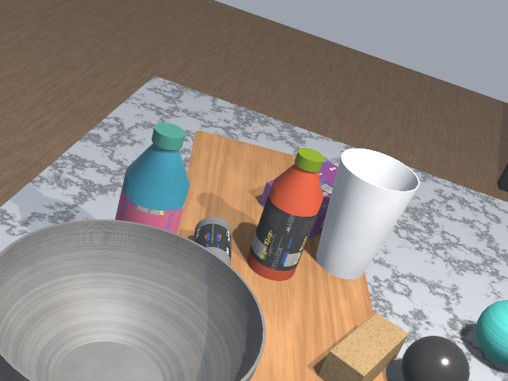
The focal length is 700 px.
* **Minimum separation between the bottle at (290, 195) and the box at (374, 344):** 0.111 m
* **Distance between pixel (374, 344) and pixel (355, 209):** 0.163 m
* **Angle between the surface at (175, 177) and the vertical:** 29°
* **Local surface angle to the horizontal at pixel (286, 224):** 90°
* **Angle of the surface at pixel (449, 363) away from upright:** 56°
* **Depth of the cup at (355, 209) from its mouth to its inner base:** 0.131 m
